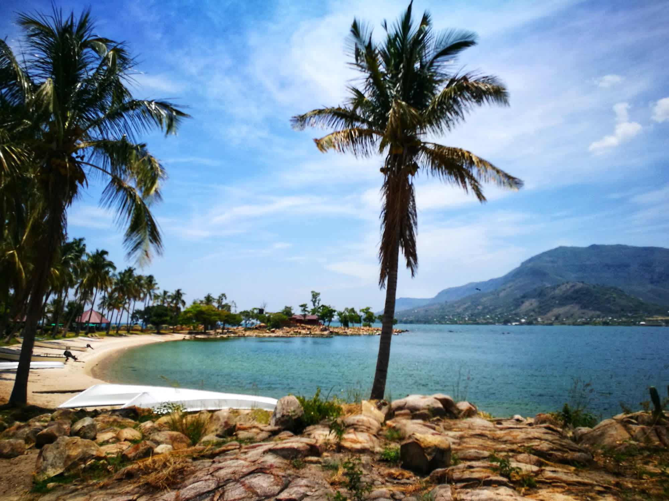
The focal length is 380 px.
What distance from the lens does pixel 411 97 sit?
36.1ft

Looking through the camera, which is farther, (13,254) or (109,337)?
(109,337)

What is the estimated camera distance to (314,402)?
7.25 m

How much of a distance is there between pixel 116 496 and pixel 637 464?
6860 mm

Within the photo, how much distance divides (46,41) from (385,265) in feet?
34.4

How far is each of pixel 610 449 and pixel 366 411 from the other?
4060mm

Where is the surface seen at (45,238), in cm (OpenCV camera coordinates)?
(-747, -30, 976)

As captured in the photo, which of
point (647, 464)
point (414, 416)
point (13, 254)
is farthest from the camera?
point (13, 254)

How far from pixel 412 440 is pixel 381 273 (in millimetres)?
5347

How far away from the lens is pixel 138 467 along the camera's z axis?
4801 mm

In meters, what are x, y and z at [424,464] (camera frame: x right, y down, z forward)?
(1.20, 2.87, 5.05)

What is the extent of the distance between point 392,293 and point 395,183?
118 inches

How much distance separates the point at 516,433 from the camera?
253 inches

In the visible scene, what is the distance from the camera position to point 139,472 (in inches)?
187

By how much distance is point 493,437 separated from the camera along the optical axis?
648 centimetres

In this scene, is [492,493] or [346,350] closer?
[492,493]

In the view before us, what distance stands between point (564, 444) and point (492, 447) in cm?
109

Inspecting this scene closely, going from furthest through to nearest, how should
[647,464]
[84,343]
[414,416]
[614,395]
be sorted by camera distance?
[84,343]
[614,395]
[414,416]
[647,464]

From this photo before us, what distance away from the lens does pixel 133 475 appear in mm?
4727

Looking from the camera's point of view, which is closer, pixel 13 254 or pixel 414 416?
pixel 414 416

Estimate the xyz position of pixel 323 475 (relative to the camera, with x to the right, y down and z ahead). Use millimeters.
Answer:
(-134, 2824, 4746)

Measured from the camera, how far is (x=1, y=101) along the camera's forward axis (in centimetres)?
975

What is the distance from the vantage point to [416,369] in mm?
30844
